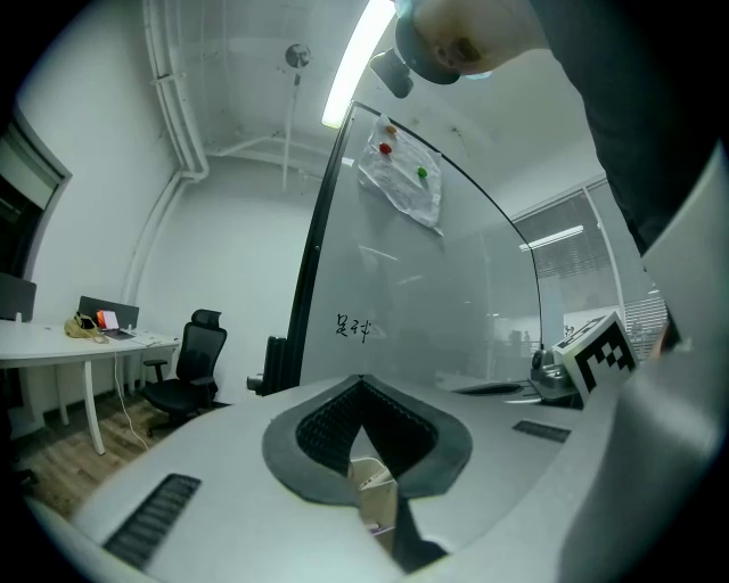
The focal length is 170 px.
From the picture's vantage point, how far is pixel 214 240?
1645mm

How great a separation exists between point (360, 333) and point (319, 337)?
5.4 centimetres

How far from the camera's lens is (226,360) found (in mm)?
1555

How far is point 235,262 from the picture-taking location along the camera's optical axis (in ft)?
5.72

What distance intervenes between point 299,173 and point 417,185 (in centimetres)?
268.0

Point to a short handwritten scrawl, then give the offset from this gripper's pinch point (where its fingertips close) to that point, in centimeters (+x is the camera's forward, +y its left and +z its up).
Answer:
(353, 329), offset (10.6, 2.0, 0.5)

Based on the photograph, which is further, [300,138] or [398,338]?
[300,138]

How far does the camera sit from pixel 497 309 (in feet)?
1.37

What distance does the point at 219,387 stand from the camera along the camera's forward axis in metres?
1.47

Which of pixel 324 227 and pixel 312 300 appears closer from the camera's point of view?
pixel 312 300

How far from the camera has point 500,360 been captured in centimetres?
39.9

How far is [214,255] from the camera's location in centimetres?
163.4

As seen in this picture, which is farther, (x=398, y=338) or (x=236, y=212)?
(x=236, y=212)

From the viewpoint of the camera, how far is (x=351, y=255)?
231mm

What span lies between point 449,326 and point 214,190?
9.509 feet

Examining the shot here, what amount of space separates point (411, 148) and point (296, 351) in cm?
51.0

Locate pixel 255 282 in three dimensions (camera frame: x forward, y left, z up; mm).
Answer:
(1829, 1260, 102)

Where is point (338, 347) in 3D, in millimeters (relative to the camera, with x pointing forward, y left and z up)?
(204, 30, -69)
